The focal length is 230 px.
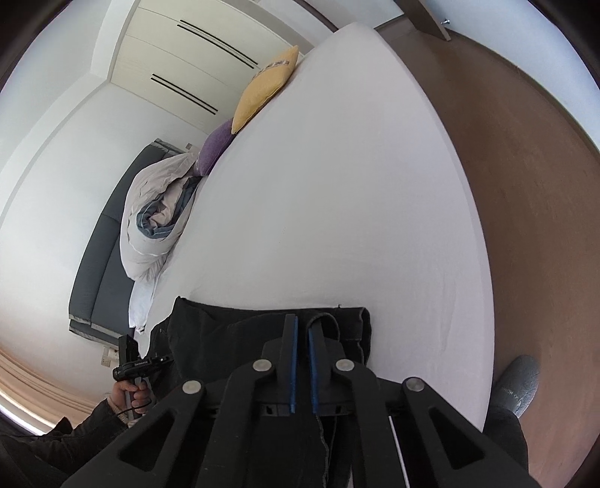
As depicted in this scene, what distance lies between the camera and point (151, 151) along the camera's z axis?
5.313 ft

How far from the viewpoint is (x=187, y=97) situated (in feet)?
5.698

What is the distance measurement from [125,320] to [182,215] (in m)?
1.125

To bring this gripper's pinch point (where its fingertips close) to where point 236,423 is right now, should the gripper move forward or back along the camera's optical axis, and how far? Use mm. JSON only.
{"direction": "back", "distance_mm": 80}

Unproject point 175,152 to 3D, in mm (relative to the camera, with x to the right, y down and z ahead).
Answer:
(-1171, -963, 1767)

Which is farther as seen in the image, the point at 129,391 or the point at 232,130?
the point at 232,130

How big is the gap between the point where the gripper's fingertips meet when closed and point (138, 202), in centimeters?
123.7

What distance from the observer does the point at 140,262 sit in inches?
39.91

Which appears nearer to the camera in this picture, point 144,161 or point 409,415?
point 409,415

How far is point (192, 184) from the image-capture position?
1.225 meters

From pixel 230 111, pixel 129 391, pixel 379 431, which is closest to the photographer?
pixel 379 431

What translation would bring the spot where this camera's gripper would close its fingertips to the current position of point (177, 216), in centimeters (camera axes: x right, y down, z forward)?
(-63.1, -23.7, 92.4)

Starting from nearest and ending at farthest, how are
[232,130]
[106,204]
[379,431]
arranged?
[379,431]
[232,130]
[106,204]

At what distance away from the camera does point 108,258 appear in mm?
1360

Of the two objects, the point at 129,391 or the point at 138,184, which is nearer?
the point at 129,391

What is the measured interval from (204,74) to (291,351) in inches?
97.20

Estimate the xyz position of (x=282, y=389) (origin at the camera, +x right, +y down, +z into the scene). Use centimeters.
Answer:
(-0.6, 4.7, 7.0)

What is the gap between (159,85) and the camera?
1542 millimetres

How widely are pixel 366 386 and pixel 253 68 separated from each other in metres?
2.332

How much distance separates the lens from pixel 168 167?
1.153 meters

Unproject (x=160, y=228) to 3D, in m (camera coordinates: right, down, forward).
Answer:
(-0.669, -0.131, 0.952)

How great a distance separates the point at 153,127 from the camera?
1.739 m

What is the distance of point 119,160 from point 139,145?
0.269 metres

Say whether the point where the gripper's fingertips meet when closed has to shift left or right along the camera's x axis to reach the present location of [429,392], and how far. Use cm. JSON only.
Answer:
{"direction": "right", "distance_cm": 4.3}

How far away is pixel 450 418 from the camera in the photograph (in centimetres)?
4.5

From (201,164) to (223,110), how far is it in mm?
1367

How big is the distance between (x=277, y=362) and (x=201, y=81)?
2498mm
